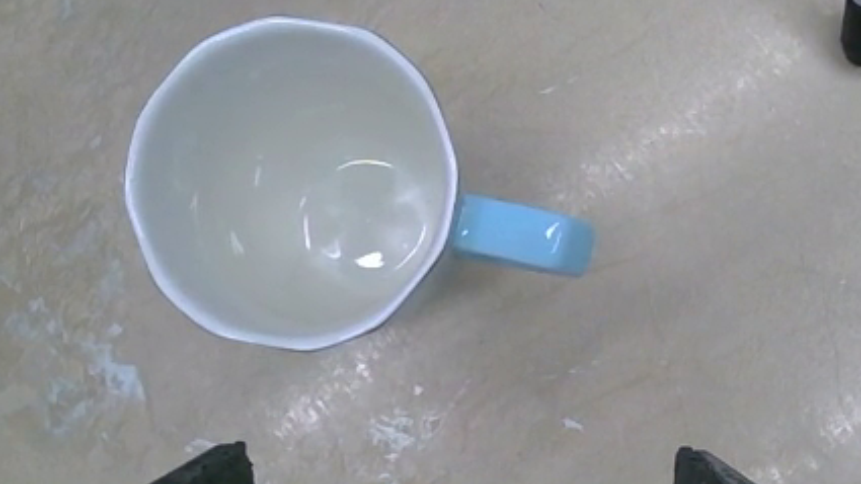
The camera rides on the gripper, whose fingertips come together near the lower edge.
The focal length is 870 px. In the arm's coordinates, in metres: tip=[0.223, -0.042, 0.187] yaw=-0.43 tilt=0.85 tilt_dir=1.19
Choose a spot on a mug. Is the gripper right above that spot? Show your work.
Mug: pixel (300, 209)
Going straight down, the gripper lands at: (507, 394)
Offset right in the image ≈ -0.074 m
Offset up in the image ≈ 0.066 m
Image right, in the arm's axes = (cos(yaw), sin(yaw)) = (cos(-0.43), sin(-0.43)) = (0.909, -0.417)
Image up, in the arm's axes = (-sin(yaw), cos(yaw)) = (0.417, 0.909)
Move = offset right · image right + offset up · image up = -0.074 · (0.909, -0.417) + 0.066 · (0.417, 0.909) = (-0.040, 0.091) m
Goal = tip + move = (0.223, -0.042) + (-0.040, 0.091) = (0.183, 0.049) m
Distance to move = √((-0.040)² + 0.091²) = 0.099 m
Lined up (within 0.02 m)? 0.099 ≥ 0.02, so no
